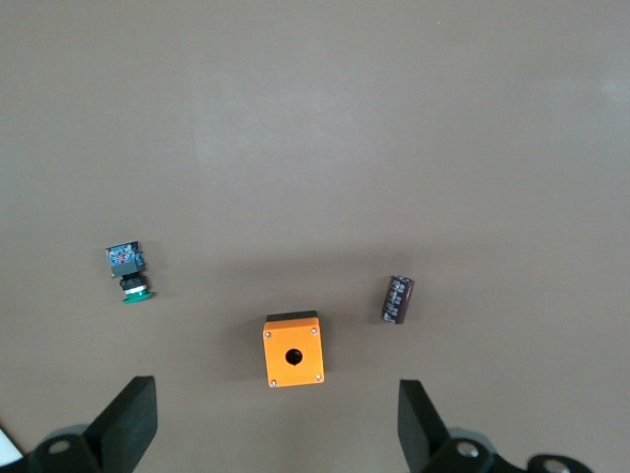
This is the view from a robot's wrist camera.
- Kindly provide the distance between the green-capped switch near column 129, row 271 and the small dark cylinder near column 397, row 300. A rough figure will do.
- Approx. 355 mm
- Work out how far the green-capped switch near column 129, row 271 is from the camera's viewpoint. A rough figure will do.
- Approx. 534 mm
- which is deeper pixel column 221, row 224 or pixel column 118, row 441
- Pixel column 221, row 224
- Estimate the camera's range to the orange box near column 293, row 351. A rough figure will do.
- Approx. 534 mm
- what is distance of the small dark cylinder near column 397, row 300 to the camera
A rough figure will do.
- Approx. 557 mm
